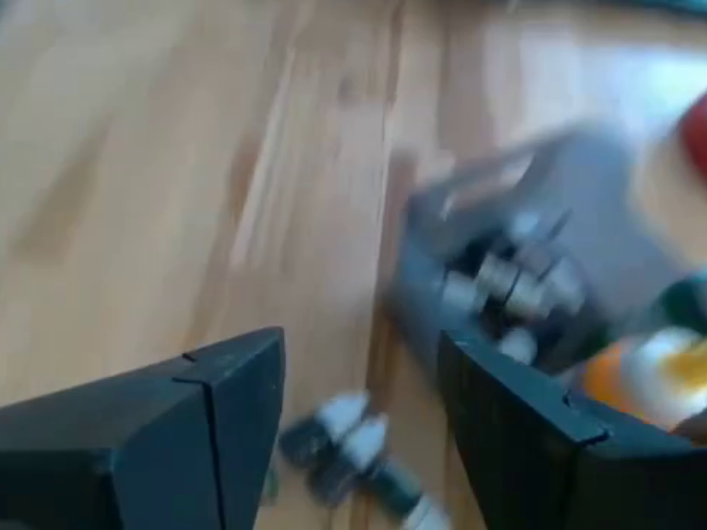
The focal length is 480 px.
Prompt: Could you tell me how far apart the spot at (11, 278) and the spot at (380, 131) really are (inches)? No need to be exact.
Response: 10 inches

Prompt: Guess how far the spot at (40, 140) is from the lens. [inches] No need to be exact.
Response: 12 inches

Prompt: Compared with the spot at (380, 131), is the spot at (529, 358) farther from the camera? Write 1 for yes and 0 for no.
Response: 0

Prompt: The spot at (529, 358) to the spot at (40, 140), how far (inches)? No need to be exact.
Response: 13 inches

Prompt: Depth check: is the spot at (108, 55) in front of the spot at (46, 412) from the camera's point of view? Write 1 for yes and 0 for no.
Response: 0

